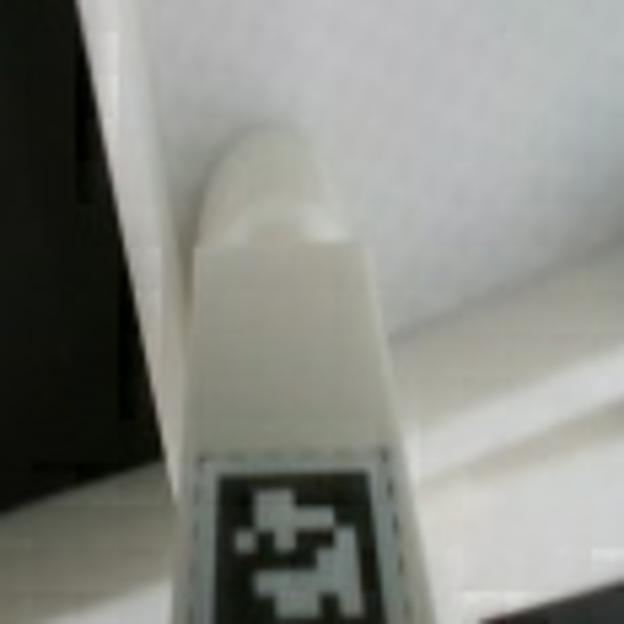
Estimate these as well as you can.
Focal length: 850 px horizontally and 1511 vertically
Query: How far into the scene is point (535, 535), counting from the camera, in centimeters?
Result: The camera is 18.2 centimeters from point (535, 535).
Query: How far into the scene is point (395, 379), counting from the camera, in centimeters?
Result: The camera is 18.8 centimeters from point (395, 379).
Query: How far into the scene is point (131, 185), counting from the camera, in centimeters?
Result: The camera is 15.6 centimeters from point (131, 185).
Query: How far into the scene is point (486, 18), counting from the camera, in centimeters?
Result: The camera is 18.3 centimeters from point (486, 18).
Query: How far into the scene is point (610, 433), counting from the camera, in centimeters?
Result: The camera is 17.9 centimeters from point (610, 433).
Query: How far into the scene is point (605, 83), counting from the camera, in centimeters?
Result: The camera is 18.9 centimeters from point (605, 83).
